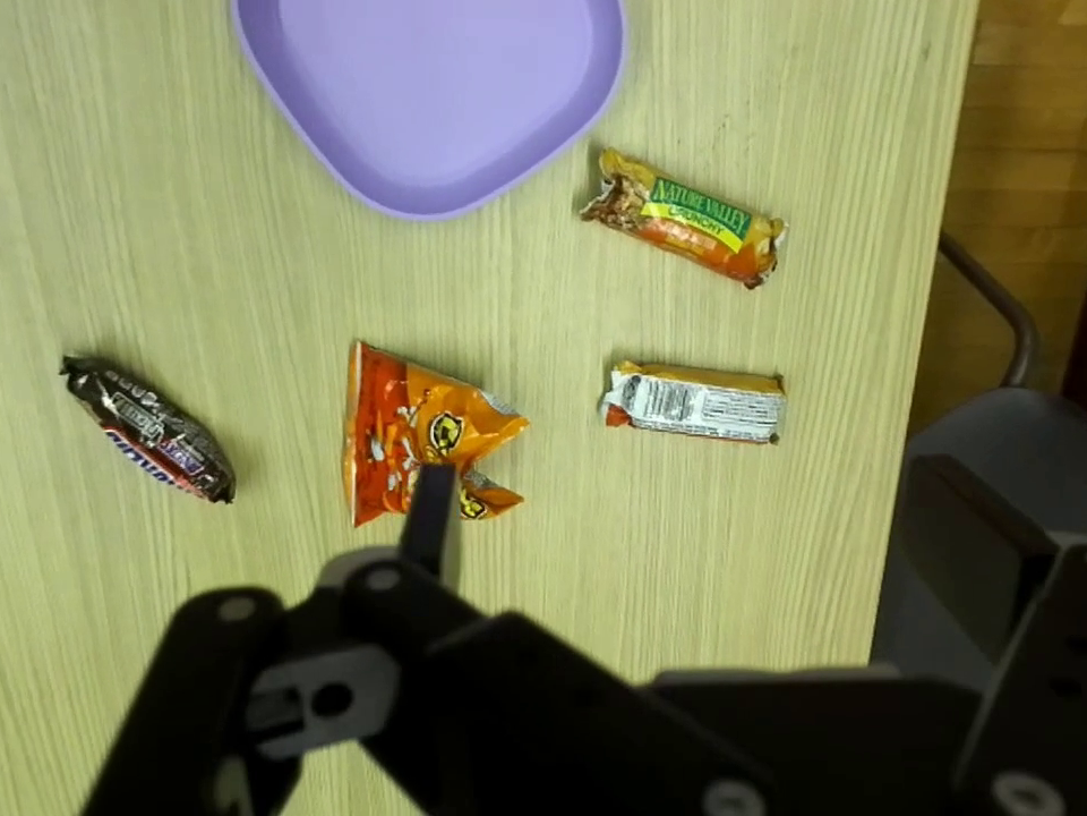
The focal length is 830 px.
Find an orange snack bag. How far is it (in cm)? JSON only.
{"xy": [426, 421], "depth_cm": 48.6}
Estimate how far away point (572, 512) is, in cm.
57.9
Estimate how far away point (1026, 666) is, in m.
0.085
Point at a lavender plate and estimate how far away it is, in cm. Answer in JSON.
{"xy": [436, 92], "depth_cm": 46.8}
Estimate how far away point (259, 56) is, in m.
0.429
